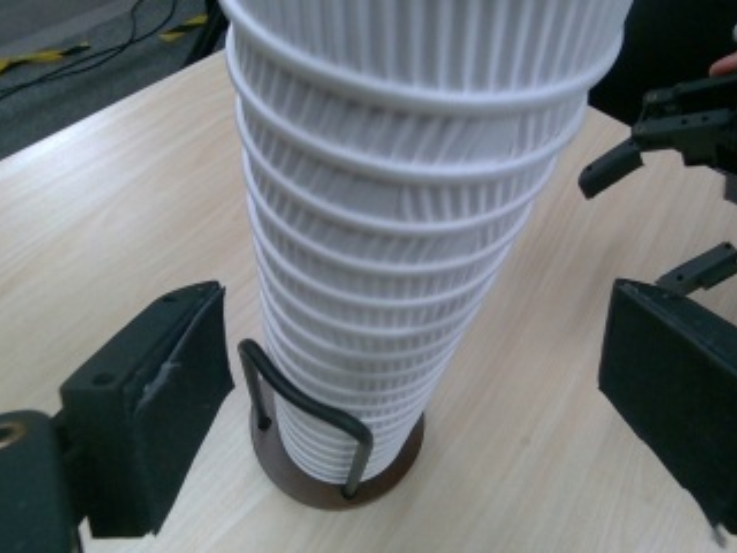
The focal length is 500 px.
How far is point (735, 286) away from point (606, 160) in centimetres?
23.2

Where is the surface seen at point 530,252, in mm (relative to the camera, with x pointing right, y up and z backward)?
(138, 21, -425)

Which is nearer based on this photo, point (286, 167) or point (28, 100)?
point (286, 167)

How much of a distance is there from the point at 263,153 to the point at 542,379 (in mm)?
303

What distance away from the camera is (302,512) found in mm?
283

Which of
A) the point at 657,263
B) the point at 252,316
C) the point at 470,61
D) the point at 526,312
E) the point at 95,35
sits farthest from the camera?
the point at 95,35

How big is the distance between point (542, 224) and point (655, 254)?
0.347 feet

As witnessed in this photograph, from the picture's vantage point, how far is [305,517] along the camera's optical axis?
0.28m

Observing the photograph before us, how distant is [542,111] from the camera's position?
0.09 metres

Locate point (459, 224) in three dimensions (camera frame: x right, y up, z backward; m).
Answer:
(0.020, 0.011, -0.109)

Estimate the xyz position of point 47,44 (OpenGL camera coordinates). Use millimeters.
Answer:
(-962, 694, -1471)

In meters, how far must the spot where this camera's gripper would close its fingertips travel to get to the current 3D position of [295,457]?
0.20

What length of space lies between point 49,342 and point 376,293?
28.4 cm

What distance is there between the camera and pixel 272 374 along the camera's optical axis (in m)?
0.19

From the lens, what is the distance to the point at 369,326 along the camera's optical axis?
13.9 centimetres

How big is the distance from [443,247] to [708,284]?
0.22 m

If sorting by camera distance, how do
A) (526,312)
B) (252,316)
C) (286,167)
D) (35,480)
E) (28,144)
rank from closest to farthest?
(35,480) → (286,167) → (252,316) → (526,312) → (28,144)

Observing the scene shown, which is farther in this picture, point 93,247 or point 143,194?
point 143,194

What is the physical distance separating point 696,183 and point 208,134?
49.3cm

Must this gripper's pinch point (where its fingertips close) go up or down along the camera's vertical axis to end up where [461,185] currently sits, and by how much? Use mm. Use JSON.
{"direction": "up", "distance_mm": 25}

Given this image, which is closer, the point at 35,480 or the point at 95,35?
the point at 35,480

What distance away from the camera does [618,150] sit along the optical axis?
0.30m

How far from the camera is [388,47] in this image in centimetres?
7.9

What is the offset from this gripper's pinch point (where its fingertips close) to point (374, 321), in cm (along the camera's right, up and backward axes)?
(-0.8, -0.6, -2.5)

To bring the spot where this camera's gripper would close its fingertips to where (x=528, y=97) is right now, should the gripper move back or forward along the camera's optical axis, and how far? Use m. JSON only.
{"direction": "back", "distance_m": 0.025}

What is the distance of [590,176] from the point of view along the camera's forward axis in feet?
1.03

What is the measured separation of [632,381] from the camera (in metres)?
0.09
